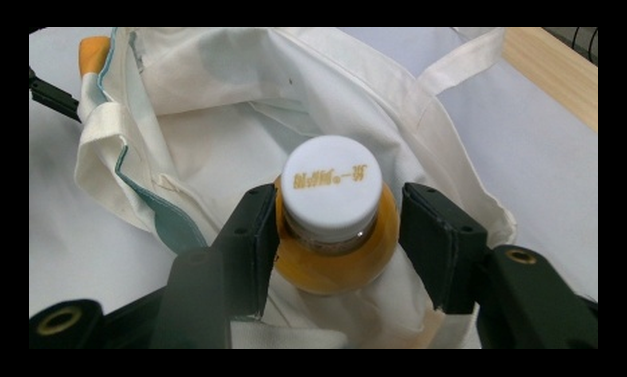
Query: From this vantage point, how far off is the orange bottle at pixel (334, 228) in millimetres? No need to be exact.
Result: 65
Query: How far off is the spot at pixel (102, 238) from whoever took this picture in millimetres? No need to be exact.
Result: 254
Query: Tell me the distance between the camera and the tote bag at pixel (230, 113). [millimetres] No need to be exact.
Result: 286
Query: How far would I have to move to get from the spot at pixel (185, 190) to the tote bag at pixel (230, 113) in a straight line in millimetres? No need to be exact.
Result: 117
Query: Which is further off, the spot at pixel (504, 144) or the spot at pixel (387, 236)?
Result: spot at pixel (504, 144)
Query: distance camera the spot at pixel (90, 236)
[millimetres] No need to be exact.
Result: 255
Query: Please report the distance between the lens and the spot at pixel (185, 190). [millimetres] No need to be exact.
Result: 196
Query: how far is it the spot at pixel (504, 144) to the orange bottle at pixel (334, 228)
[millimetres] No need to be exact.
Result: 273
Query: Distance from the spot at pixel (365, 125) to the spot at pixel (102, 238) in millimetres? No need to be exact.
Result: 245
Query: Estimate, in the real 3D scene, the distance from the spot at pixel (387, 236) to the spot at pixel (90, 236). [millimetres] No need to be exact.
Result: 275
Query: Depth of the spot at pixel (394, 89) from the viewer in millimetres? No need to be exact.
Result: 230
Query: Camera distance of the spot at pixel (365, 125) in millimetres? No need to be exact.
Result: 172
